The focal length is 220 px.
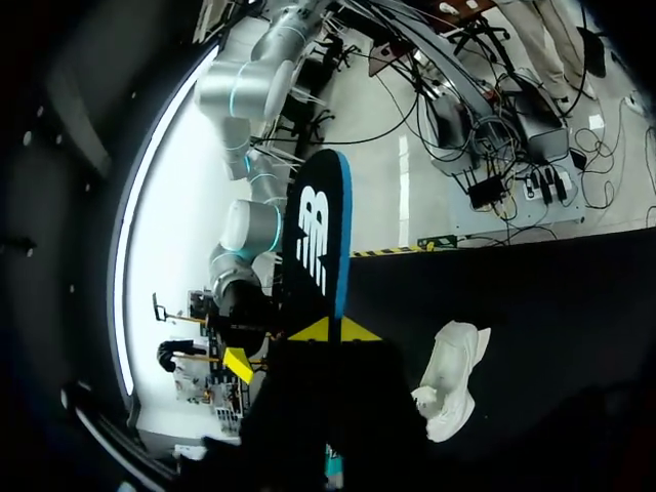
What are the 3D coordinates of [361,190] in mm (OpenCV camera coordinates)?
(279, -498, 2036)

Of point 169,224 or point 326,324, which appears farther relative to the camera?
point 169,224

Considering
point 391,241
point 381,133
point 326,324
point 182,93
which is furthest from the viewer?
point 182,93

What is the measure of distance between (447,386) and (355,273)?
45.5cm

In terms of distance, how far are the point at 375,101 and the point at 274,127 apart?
5.301 ft

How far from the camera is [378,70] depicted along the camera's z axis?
78.9cm

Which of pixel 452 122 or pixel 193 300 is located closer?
pixel 452 122

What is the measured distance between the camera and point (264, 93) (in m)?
0.290

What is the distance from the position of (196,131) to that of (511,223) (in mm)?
3886

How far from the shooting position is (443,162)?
36.53 inches

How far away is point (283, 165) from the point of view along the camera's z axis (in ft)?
10.084

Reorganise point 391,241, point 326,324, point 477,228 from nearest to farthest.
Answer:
point 326,324
point 477,228
point 391,241

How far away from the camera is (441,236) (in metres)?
1.209

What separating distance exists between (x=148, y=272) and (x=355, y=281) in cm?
300.1

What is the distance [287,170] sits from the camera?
338.3cm

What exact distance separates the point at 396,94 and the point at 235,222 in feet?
7.263

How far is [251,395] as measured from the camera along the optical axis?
263.7cm

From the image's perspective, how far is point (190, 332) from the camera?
7.702 feet

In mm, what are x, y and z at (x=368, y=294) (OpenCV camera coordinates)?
(104, 153, 608)

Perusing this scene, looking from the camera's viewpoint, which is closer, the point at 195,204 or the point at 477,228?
the point at 477,228

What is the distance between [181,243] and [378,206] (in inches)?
101.33

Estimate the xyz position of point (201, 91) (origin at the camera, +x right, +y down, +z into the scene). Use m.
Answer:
(-0.229, -0.262, 0.257)

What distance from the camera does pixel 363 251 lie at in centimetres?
186.4
